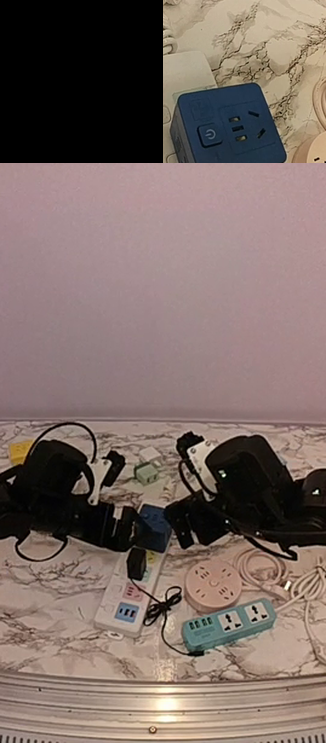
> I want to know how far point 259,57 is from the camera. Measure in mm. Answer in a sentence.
Relative to the camera, point 259,57 sits at a depth of 302 mm.
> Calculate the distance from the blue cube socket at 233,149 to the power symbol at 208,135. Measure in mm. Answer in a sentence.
The vector from the blue cube socket at 233,149 to the power symbol at 208,135 has a length of 17 mm.
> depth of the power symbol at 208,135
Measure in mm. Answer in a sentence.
The depth of the power symbol at 208,135 is 128 mm.
